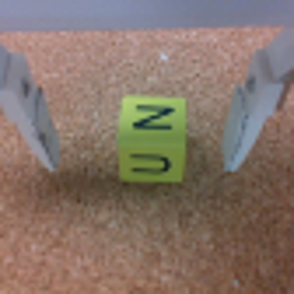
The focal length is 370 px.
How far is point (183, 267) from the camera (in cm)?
17.9
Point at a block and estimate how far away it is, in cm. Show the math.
Location: (152, 138)
Edge pixels: (150, 96), (150, 180)
Span in the image = 180 - 96 = 84 px
Actual span ~ 4.5 cm
Depth = focal length * actual span / span in the image = 370 * 4.5 / 84 = 19.8 cm
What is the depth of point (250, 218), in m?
0.195
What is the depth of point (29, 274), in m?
0.179
